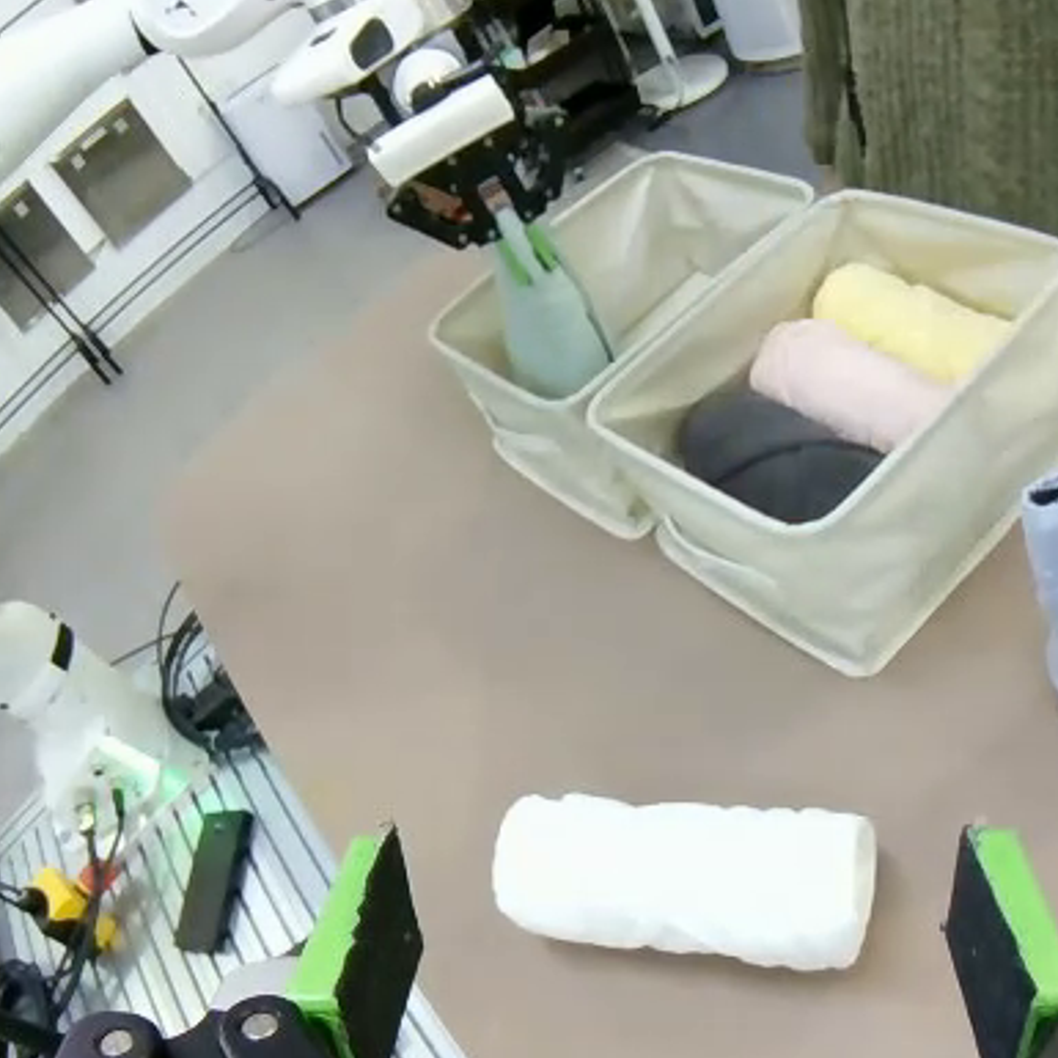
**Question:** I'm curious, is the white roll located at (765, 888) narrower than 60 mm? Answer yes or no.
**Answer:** No.

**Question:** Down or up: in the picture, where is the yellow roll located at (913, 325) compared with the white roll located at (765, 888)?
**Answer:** up

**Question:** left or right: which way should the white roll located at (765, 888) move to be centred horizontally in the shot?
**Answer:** left

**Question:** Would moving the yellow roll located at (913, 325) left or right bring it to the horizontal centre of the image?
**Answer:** left

